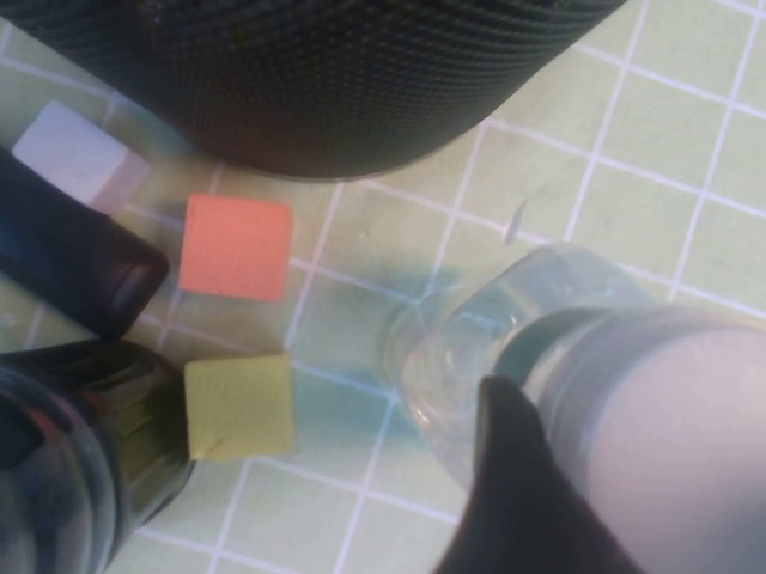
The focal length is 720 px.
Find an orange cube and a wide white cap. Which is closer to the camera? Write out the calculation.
Orange cube: pixel (236, 246), depth ≈ 26.3 cm
Wide white cap: pixel (695, 441), depth ≈ 8.8 cm
Compare the depths: 8.8 < 26.3
Answer: wide white cap
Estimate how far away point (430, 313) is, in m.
0.300
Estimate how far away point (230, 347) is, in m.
0.298
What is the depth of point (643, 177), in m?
0.306
